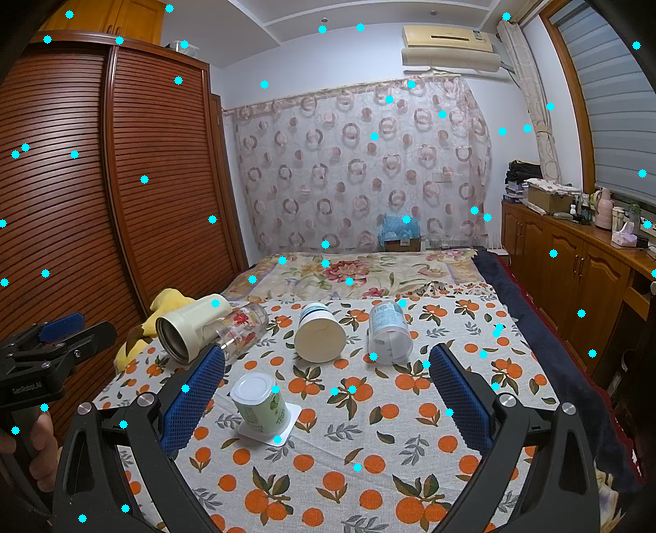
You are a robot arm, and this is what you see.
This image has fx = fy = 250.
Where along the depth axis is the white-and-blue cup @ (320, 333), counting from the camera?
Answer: 333mm.
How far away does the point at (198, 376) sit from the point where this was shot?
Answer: 84mm.
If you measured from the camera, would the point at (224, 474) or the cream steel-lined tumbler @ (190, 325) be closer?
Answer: The point at (224, 474).
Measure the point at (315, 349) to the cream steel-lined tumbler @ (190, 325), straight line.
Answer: 203mm.
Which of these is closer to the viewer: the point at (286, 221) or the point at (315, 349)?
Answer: The point at (315, 349).
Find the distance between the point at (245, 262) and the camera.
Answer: 2436mm.
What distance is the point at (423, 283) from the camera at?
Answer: 1090mm.
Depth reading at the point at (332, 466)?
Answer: 194mm.
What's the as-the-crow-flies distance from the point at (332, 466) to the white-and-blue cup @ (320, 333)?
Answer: 176mm.
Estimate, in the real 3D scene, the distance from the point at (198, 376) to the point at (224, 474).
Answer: 203mm.
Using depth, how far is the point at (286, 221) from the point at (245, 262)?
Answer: 581mm.
